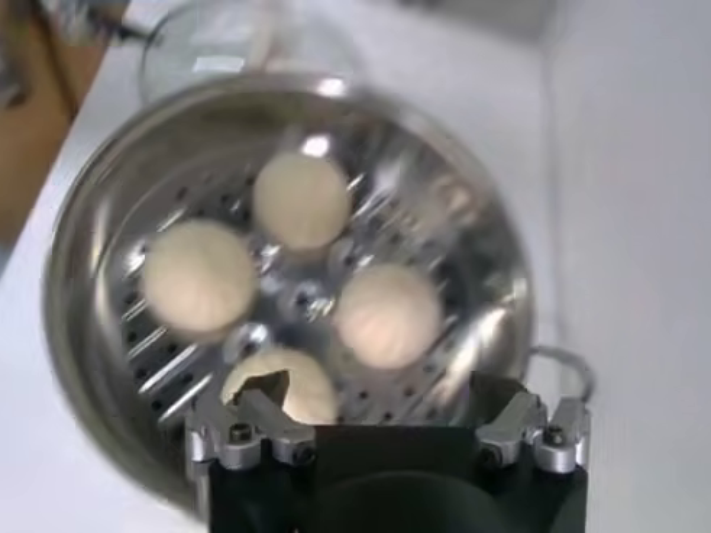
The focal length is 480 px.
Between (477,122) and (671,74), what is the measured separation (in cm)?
24.1

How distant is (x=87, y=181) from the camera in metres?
0.286

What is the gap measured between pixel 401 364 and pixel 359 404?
0.138 ft

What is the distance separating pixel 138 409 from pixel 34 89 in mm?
1446

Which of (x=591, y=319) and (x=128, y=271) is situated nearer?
(x=128, y=271)

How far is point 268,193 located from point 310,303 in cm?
8.9

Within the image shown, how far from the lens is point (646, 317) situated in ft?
1.468

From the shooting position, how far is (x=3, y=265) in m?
0.961

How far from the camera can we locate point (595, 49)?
61.3 centimetres

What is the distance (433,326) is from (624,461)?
0.827 feet

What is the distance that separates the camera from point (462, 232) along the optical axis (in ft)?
1.186

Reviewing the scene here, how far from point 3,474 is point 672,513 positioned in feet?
1.806

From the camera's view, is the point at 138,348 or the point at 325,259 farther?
the point at 325,259

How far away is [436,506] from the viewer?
0.410 ft

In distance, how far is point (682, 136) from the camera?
0.447 metres

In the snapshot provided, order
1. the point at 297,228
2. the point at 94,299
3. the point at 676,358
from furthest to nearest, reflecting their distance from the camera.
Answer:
1. the point at 676,358
2. the point at 297,228
3. the point at 94,299

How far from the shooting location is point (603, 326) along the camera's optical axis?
0.503 m

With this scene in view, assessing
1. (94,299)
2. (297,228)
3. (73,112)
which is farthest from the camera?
(73,112)

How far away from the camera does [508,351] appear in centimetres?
30.9

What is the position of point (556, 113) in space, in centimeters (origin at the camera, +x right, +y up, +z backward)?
(29.0, 22.0, -68.0)

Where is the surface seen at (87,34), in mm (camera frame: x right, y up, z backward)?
(-227, 197, -401)

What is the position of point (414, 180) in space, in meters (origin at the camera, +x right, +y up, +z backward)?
(0.047, 0.069, -0.379)

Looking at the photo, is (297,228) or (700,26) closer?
(297,228)
